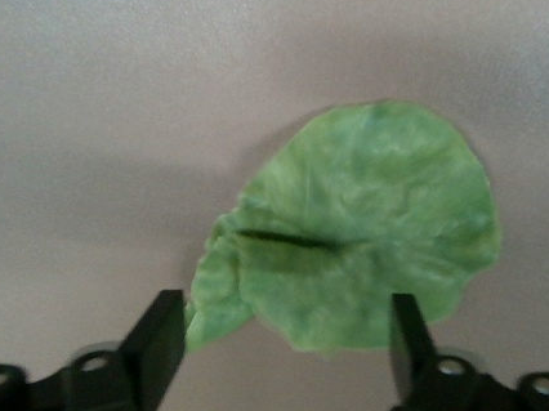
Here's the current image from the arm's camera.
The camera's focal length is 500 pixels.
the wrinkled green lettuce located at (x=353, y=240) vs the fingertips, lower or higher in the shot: Higher.
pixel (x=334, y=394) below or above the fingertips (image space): Below.
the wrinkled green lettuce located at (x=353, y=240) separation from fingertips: 2.3 inches.
